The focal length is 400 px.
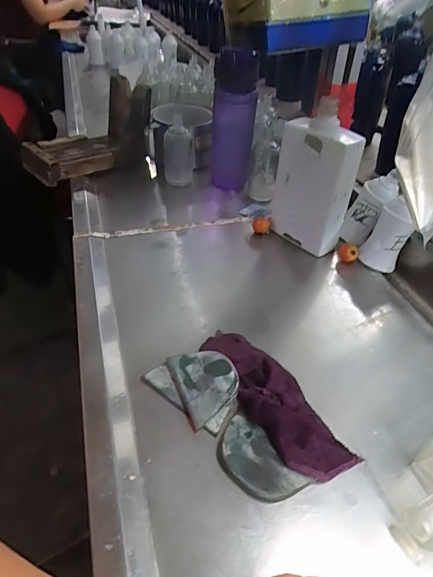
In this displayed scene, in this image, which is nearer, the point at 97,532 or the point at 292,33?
the point at 97,532

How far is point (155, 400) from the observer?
0.402 metres

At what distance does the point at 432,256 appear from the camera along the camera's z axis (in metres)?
0.553

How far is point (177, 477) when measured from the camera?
34.4cm

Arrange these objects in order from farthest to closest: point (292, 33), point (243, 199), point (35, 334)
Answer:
1. point (35, 334)
2. point (243, 199)
3. point (292, 33)

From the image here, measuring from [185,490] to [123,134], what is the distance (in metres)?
0.732

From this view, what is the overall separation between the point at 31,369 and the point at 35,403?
131mm

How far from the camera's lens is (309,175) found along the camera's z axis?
55.9 cm

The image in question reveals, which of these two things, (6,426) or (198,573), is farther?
(6,426)

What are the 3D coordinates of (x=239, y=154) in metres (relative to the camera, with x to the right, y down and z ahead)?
(0.043, -0.251, 0.753)

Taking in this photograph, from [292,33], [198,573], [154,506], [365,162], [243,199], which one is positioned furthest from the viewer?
[365,162]

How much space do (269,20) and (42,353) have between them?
1067 mm

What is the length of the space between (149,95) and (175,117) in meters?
0.065

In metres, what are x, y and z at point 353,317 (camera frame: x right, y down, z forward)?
(0.174, 0.037, 0.511)

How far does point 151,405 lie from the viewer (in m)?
0.397

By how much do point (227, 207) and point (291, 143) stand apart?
0.662 ft

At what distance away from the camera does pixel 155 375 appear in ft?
1.364

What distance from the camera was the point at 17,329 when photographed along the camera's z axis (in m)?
1.430

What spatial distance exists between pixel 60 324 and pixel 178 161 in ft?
2.966

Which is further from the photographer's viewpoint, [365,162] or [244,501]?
[365,162]

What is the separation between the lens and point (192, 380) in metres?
0.401

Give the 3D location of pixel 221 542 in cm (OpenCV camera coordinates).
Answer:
(0.4, 19.5, 30.7)

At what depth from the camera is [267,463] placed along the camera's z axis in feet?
1.135
